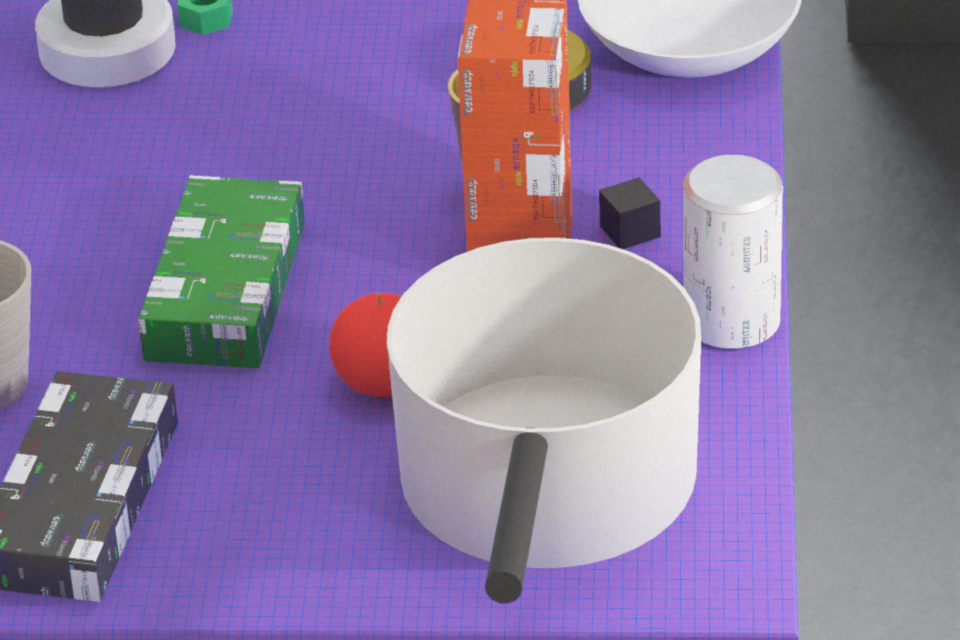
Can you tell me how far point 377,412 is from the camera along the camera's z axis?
8.070ft

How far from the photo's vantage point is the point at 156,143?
106.99 inches

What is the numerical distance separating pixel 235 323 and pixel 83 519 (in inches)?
8.41

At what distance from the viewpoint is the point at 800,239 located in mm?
4003

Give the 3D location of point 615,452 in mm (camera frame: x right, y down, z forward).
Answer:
(84, 82, 2281)

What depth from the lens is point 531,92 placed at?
2461mm

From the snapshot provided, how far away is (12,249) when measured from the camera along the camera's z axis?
8.079ft

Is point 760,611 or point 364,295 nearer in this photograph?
point 760,611

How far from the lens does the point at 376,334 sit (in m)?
2.430

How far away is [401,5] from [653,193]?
356mm

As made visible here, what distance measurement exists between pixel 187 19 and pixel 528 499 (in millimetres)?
769

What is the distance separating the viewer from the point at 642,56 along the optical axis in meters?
2.711

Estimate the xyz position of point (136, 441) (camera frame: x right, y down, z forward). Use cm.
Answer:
(-22.4, 7.9, 239.0)

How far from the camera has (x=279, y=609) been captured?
2309 millimetres

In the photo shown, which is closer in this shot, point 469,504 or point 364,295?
point 469,504

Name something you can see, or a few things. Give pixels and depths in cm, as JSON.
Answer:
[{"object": "pot", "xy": [541, 370], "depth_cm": 247.6}]

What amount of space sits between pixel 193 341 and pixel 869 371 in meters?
1.454

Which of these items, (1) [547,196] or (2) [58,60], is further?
(2) [58,60]
